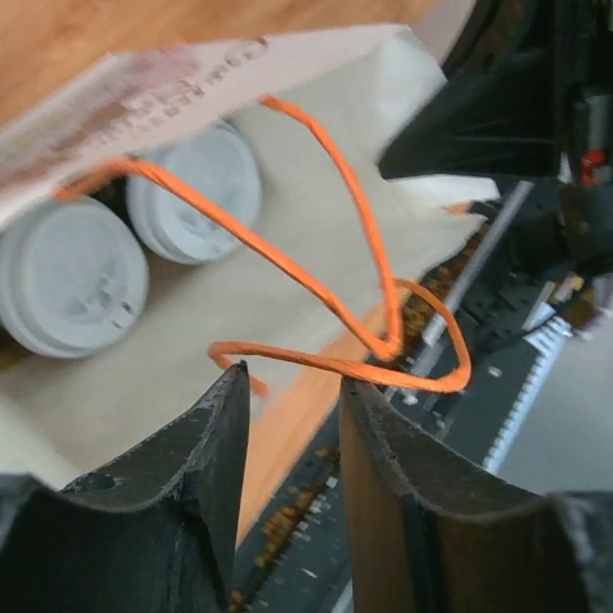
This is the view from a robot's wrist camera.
how far to the white lid at pixel 65,267 from the fingertips
19.9 centimetres.
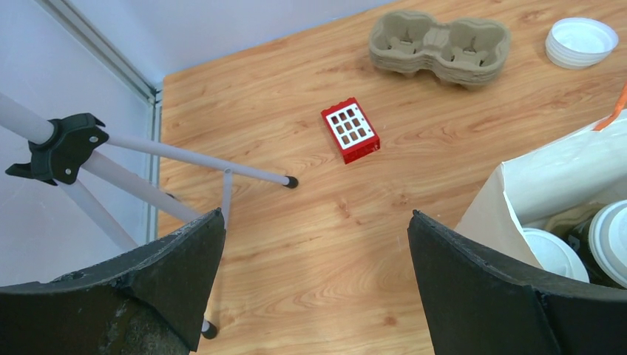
how far to the white paper bag at pixel 571,173 from the fingertips
24.2 centimetres.
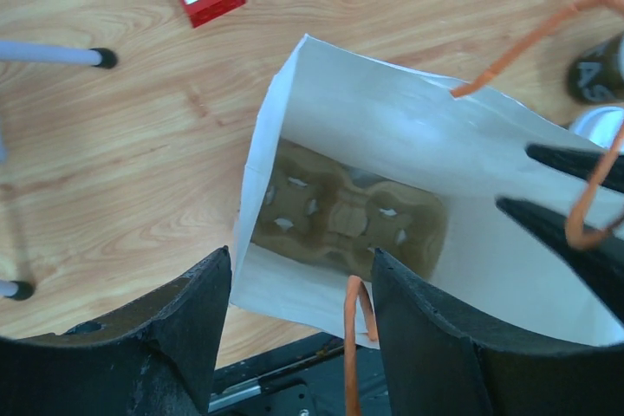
how far to the white lid at pixel 597,123 from the fingertips
36.1 centimetres.
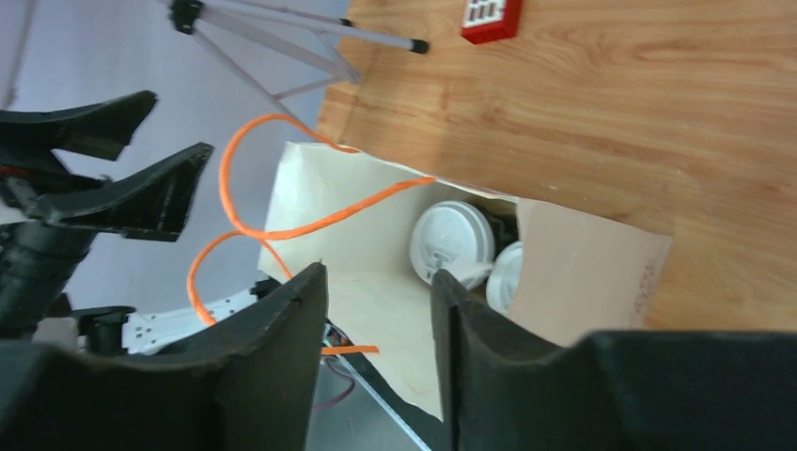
how far to the white paper bag at pixel 593,260 from the fingertips
15.2 centimetres.
